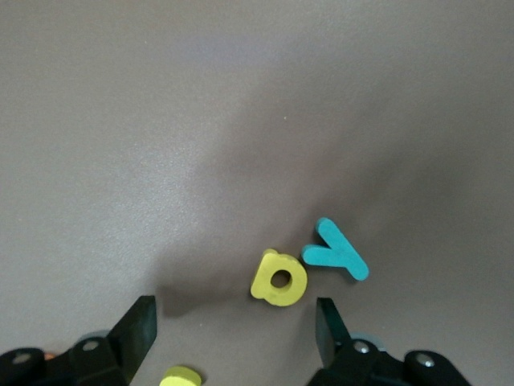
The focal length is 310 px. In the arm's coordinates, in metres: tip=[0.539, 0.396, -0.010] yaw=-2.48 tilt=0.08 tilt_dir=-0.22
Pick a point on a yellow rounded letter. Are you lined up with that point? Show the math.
Yellow rounded letter: pixel (279, 279)
Spot straight below the gripper: (238, 307)
Gap right in the image ≈ 0.021 m
Gap up in the image ≈ 0.016 m
Image right, in the arm's axes = (cos(yaw), sin(yaw)) = (cos(-2.48), sin(-2.48)) = (-0.789, -0.614)
Image up, in the arm's axes = (-sin(yaw), cos(yaw)) = (0.614, -0.789)
Move = gap right × image right + gap up × image up = 0.021 × (-0.789, -0.614) + 0.016 × (0.614, -0.789) = (-0.007, -0.026) m
New position = tip + move = (0.539, 0.396) + (-0.007, -0.026) = (0.532, 0.370) m
Distance to move = √((-0.007)² + (-0.026)²) = 0.027 m
Lined up (within 0.02 m)? 0.027 ≥ 0.02, so no
